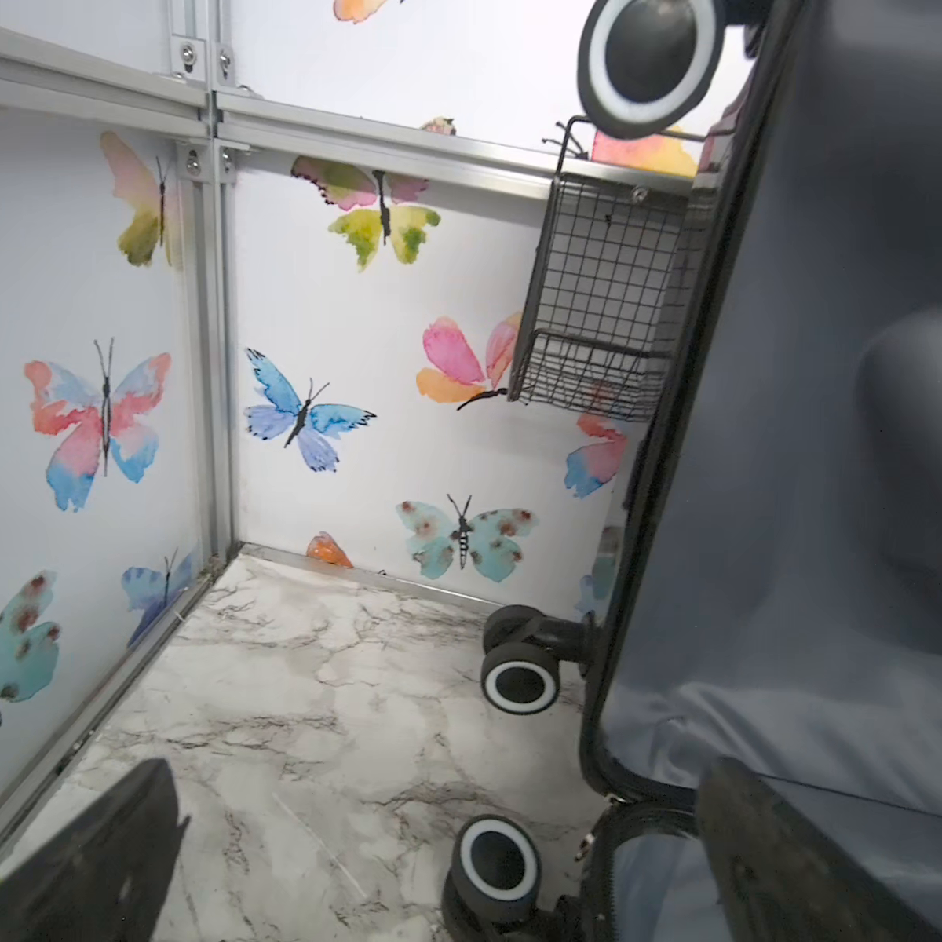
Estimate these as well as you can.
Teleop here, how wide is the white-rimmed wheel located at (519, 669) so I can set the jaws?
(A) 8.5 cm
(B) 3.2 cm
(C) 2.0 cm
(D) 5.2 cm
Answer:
D
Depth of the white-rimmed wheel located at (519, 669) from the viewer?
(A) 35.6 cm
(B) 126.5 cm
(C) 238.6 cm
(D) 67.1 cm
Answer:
A
